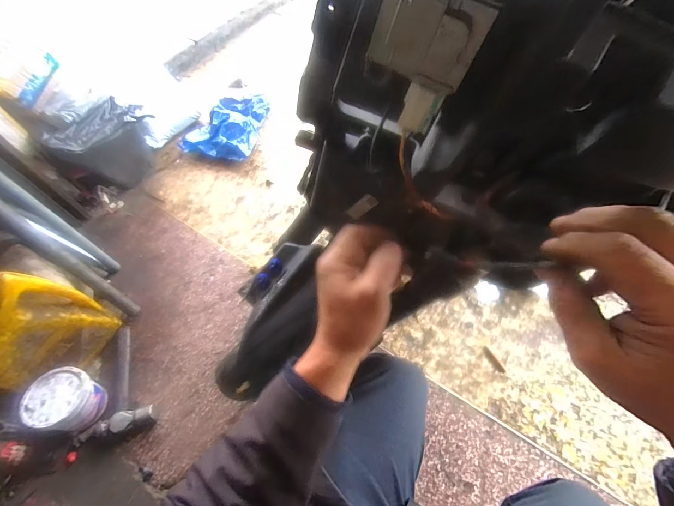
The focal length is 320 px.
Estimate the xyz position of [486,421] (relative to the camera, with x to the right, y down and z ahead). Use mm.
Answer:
(351, 395, 761)

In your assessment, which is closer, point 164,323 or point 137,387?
point 137,387

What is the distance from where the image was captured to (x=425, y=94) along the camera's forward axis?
0.196m

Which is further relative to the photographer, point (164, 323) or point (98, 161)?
point (98, 161)

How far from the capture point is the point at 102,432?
72.0cm

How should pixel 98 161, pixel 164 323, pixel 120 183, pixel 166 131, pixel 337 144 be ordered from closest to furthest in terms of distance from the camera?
pixel 337 144 < pixel 164 323 < pixel 98 161 < pixel 120 183 < pixel 166 131

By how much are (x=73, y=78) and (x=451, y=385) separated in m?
1.403

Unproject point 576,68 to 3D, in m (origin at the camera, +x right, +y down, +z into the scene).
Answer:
(0.104, -0.080, 0.141)

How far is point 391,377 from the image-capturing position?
52.9 cm

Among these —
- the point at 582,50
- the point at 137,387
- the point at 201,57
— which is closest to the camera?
the point at 582,50

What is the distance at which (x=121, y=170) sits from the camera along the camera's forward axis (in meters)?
1.087

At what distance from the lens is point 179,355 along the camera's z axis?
836 millimetres

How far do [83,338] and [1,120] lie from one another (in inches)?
24.30

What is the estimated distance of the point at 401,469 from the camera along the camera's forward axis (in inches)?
17.87

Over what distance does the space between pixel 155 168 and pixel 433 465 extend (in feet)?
4.120

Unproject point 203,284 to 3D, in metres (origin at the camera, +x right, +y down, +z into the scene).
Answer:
(-0.387, 0.093, 0.941)

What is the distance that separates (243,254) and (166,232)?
267 millimetres

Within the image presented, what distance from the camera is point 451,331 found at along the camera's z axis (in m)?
0.868

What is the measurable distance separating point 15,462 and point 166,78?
4.583ft

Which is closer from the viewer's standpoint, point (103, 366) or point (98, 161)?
point (103, 366)

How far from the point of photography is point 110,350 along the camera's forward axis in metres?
0.830

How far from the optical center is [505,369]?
81.4cm

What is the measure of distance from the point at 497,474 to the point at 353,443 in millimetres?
490
